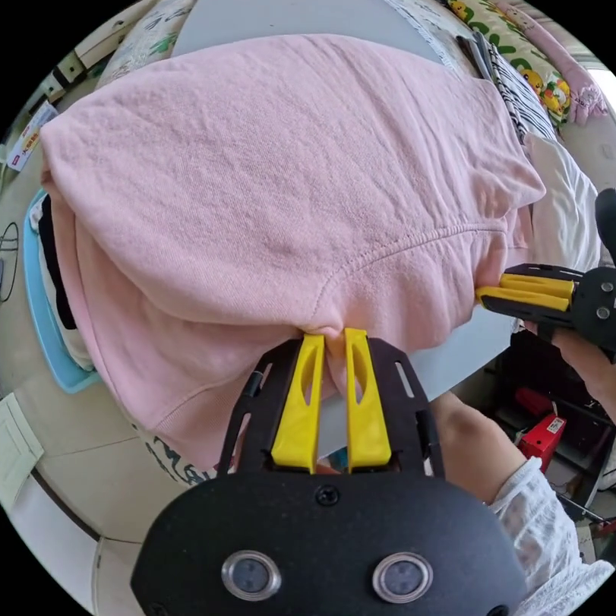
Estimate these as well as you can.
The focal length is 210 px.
Estimate how far from the lens the spot at pixel column 368, row 243 is. (Unit: cm)
=> 15 cm
Depth reading at the spot at pixel column 347, row 219 in cm?
=> 14 cm
Can you tell me whether the spot at pixel column 380, row 425 or the spot at pixel column 156, row 257 is closer to the camera?
=> the spot at pixel column 380, row 425
I'd like the distance from the camera to the spot at pixel column 495, row 338. (Unit: cm)
=> 27 cm
how far away is the spot at pixel column 191, row 205 from the spot at pixel column 368, row 243
(Unit: cm)
=> 12 cm
Quick sanity check: the spot at pixel column 191, row 205 more than 9 cm out from the camera?
=> yes
Need depth of the spot at pixel column 260, row 197 from the camera. (Unit: cm)
=> 12 cm
How far apart, point to point, are the spot at pixel column 380, row 425 and the spot at pixel column 347, row 219 in cm?
=> 13 cm
